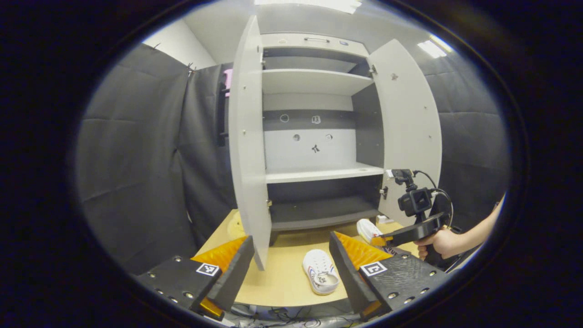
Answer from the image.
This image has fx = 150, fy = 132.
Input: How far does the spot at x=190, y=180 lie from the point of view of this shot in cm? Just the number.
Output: 80.6
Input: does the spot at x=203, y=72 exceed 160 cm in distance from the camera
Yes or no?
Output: no
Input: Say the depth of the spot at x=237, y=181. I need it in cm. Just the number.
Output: 22.2
